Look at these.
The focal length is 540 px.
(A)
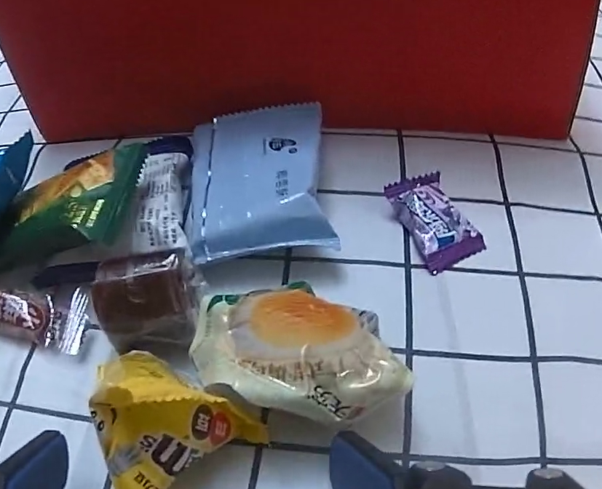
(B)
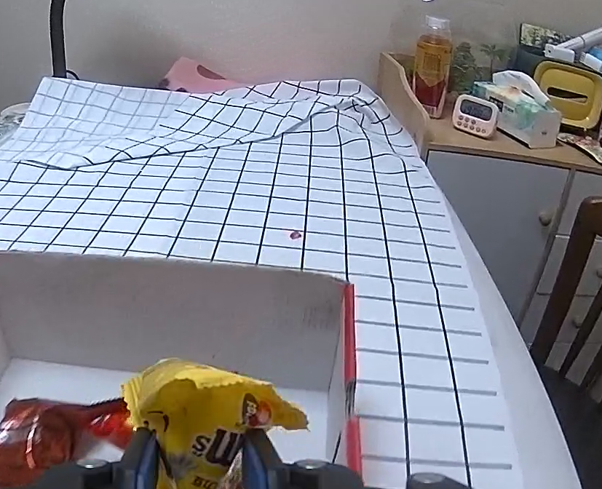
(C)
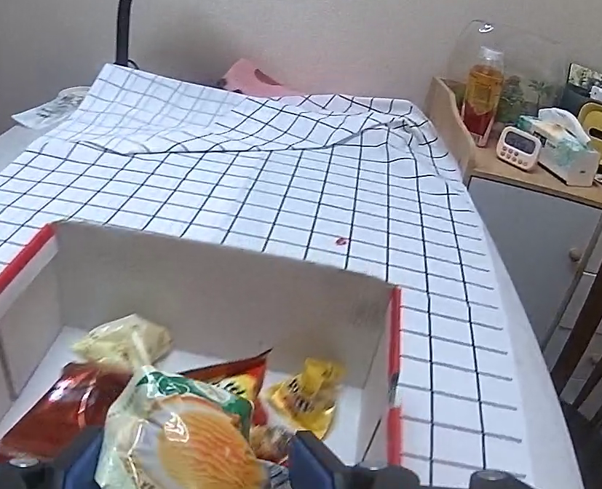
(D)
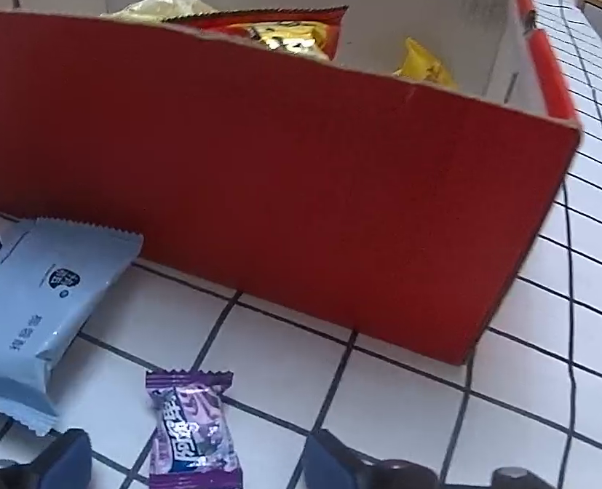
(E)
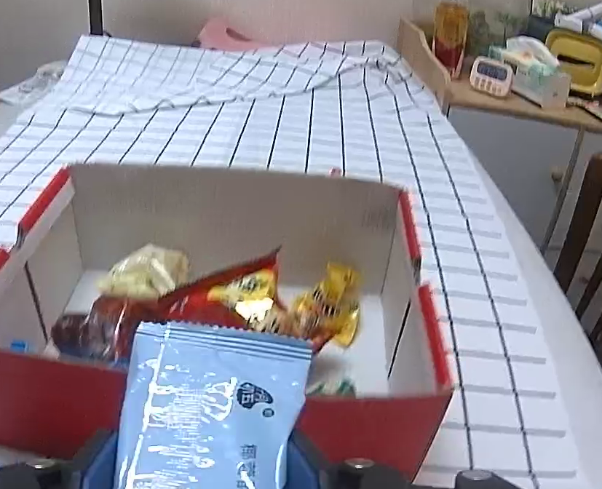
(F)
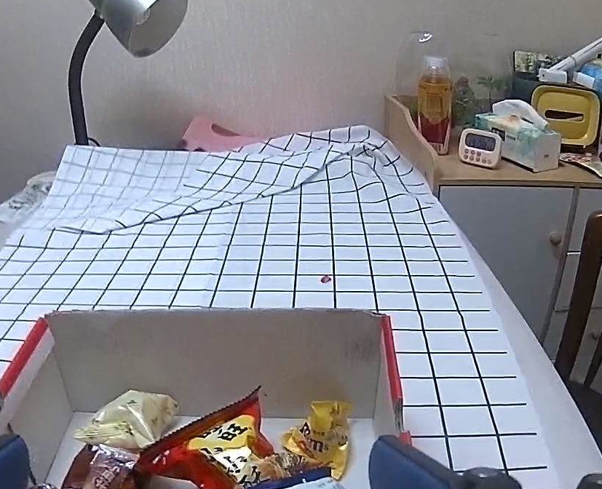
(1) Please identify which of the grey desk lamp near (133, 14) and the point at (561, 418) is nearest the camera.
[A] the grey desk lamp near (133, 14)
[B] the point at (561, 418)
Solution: B
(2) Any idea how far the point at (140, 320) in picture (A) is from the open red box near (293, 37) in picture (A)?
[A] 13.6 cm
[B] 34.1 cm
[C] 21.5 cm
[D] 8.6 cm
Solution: A
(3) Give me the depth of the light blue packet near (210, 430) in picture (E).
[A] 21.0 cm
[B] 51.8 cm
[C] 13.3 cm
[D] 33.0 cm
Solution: C
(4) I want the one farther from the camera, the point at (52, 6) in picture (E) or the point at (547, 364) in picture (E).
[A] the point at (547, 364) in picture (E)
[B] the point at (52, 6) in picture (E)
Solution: B
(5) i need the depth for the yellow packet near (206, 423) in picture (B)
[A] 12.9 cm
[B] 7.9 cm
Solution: A
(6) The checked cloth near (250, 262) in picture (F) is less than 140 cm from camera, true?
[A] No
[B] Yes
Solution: B
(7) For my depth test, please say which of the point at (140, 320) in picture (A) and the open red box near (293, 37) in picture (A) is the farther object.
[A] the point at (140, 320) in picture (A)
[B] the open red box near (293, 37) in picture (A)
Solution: B
